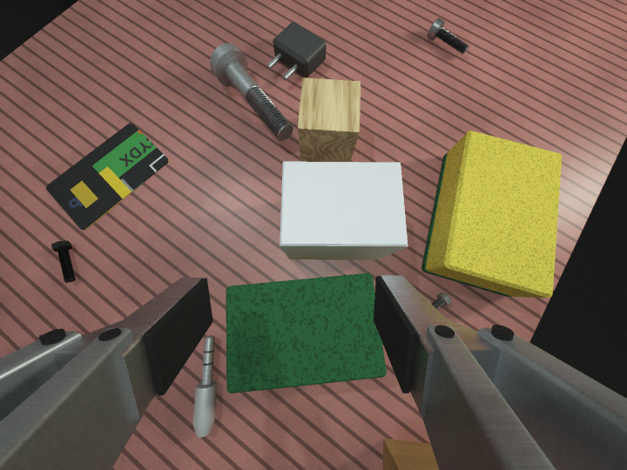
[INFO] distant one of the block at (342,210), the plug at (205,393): The plug.
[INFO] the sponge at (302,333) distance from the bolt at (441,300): 0.105 metres.
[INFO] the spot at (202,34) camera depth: 0.233 metres.
